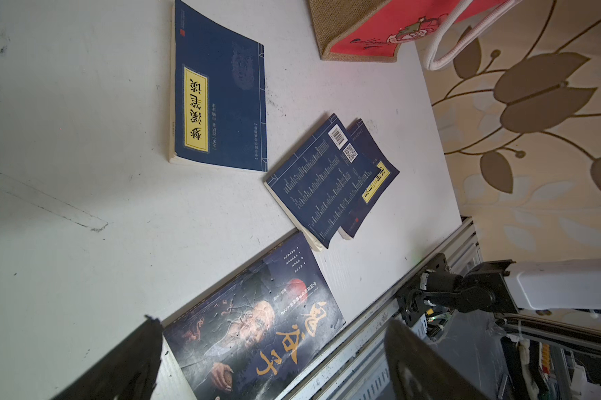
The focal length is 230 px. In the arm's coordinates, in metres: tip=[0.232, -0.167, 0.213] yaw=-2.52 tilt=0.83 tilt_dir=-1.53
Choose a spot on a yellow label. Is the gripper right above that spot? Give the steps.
Yellow label: pixel (196, 110)
Where the gripper would land: (185, 279)
Offset right in the picture ≈ -0.005 m, ignoring height (the point only appears right of the landing spot because of the viewpoint)
Offset up in the picture ≈ 0.188 m
Picture right, in the arm's axes = (cos(yaw), sin(yaw)) = (cos(-2.52), sin(-2.52)) = (-0.813, -0.582)
Picture up, in the arm's axes = (-sin(yaw), cos(yaw)) = (0.582, -0.813)
Move = offset right × picture right + offset up × picture up = -0.005 × (-0.813, -0.582) + 0.188 × (0.582, -0.813) = (0.113, -0.150) m
Target = tip + move = (0.232, -0.167) + (0.113, -0.150) = (0.345, -0.317) m
Length of the move = √(0.113² + (-0.150)²) = 0.188 m
Lined up (within 0.02 m)? 0.188 ≥ 0.02, so no
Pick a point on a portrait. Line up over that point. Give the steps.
Portrait: pixel (251, 317)
Where the gripper would land: (185, 279)
Offset right in the picture ≈ 0.079 m
Offset up in the picture ≈ -0.046 m
Picture right, in the arm's axes = (cos(yaw), sin(yaw)) = (cos(-2.52), sin(-2.52)) = (-0.813, -0.582)
Picture up, in the arm's axes = (-sin(yaw), cos(yaw)) = (0.582, -0.813)
Move = offset right × picture right + offset up × picture up = 0.079 × (-0.813, -0.582) + (-0.046) × (0.582, -0.813) = (-0.091, -0.009) m
Target = tip + move = (0.232, -0.167) + (-0.091, -0.009) = (0.141, -0.176) m
Length of the move = √((-0.091)² + (-0.009)²) = 0.091 m
Already lined up (within 0.02 m)? 0.091 ≥ 0.02, so no
